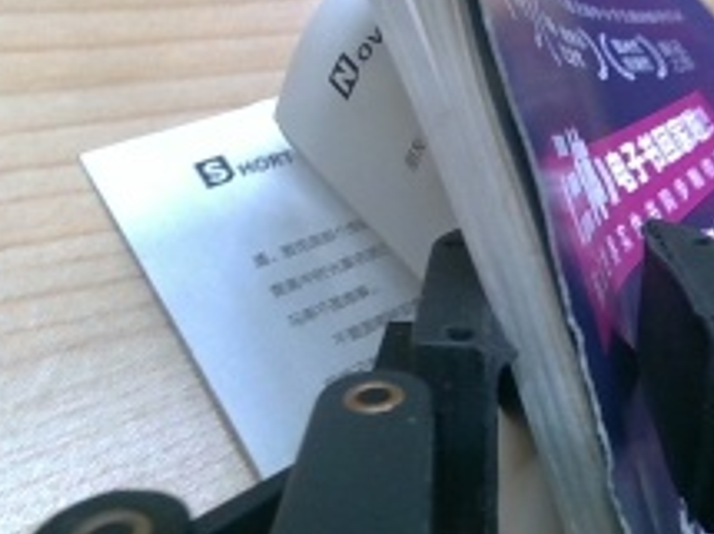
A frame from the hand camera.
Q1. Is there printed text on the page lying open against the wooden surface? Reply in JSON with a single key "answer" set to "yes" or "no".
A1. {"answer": "yes"}

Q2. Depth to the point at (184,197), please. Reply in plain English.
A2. In this image, the depth of the point at (184,197) is roughly 0.149 metres.

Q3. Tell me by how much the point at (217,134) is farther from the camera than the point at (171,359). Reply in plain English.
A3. Compared with the point at (171,359), the point at (217,134) is farther from the lens by 0.024 metres.

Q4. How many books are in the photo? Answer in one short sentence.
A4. There is one book.

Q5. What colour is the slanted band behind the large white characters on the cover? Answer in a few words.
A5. Bright pink or magenta

